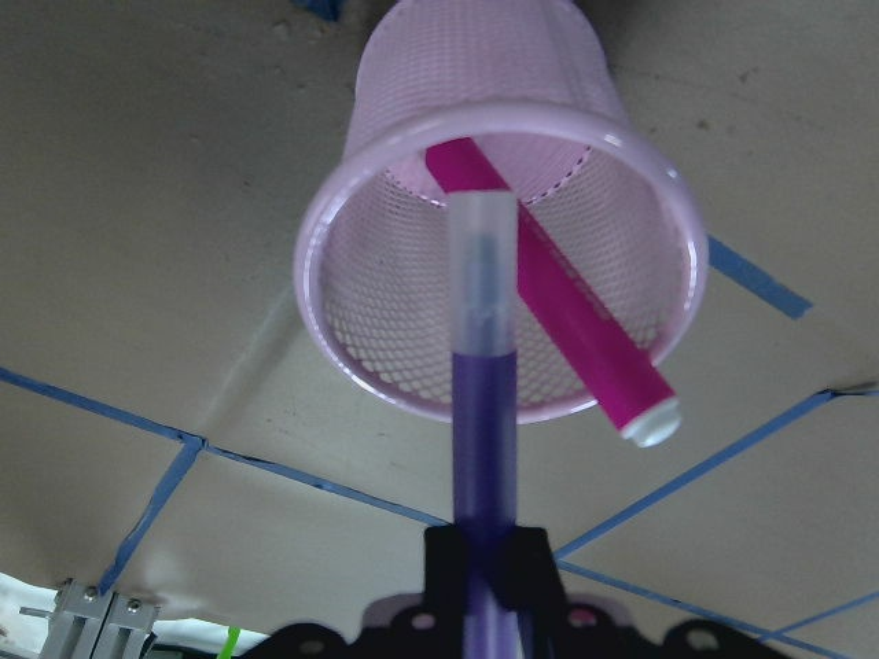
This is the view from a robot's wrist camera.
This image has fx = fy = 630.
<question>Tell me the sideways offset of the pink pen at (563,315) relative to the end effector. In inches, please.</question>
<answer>0.6 in to the right</answer>
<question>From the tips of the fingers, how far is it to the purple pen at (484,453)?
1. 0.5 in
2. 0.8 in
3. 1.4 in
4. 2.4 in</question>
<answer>3. 1.4 in</answer>
